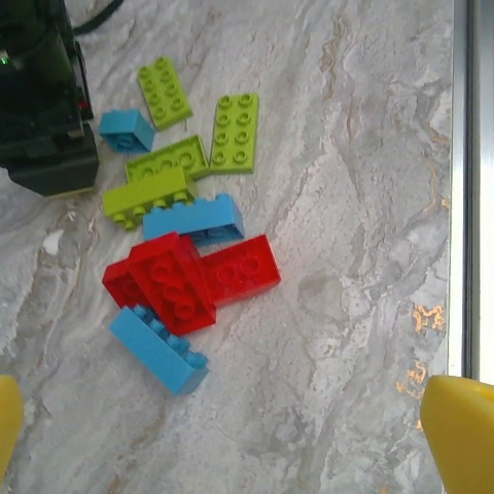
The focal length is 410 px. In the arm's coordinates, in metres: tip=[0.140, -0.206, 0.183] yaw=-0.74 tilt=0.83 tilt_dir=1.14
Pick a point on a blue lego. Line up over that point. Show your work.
Blue lego: at (180, 367)
Going straight down, the gripper lands at: (309, 392)
Gap right in the picture ≈ -0.071 m
Gap up in the picture ≈ 0.014 m
Picture right, in the arm's axes = (cos(yaw), sin(yaw)) = (cos(-0.74), sin(-0.74)) = (0.738, -0.674)
Picture up, in the arm's axes = (-sin(yaw), cos(yaw)) = (0.674, 0.738)
Move = gap right × picture right + gap up × picture up = -0.071 × (0.738, -0.674) + 0.014 × (0.674, 0.738) = (-0.043, 0.058) m
New position = tip + move = (0.140, -0.206) + (-0.043, 0.058) = (0.097, -0.148) m
Length of the move = √((-0.043)² + 0.058²) = 0.072 m
Lined up before moving (within 0.02 m)? 0.072 ≥ 0.02, so no
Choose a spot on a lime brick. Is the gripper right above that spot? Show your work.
Lime brick: at (160, 82)
Going straight down, the gripper lands at: (309, 392)
Gap right in the picture ≈ -0.104 m
Gap up in the picture ≈ 0.244 m
Picture right, in the arm's axes = (cos(yaw), sin(yaw)) = (cos(-0.74), sin(-0.74)) = (0.738, -0.674)
Picture up, in the arm's axes = (-sin(yaw), cos(yaw)) = (0.674, 0.738)
Move = gap right × picture right + gap up × picture up = -0.104 × (0.738, -0.674) + 0.244 × (0.674, 0.738) = (0.088, 0.250) m
New position = tip + move = (0.140, -0.206) + (0.088, 0.250) = (0.228, 0.044) m
Length of the move = √(0.088² + 0.250²) = 0.265 m
Lined up (within 0.02 m)? 0.265 ≥ 0.02, so no
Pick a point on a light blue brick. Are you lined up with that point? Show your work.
Light blue brick: at (125, 131)
Going straight down, the gripper lands at: (309, 392)
Gap right in the picture ≈ -0.119 m
Gap up in the picture ≈ 0.185 m
Picture right, in the arm's axes = (cos(yaw), sin(yaw)) = (cos(-0.74), sin(-0.74)) = (0.738, -0.674)
Picture up, in the arm's axes = (-sin(yaw), cos(yaw)) = (0.674, 0.738)
Move = gap right × picture right + gap up × picture up = -0.119 × (0.738, -0.674) + 0.185 × (0.674, 0.738) = (0.037, 0.217) m
New position = tip + move = (0.140, -0.206) + (0.037, 0.217) = (0.177, 0.011) m
Length of the move = √(0.037² + 0.217²) = 0.220 m
Lined up (within 0.02 m)? 0.220 ≥ 0.02, so no
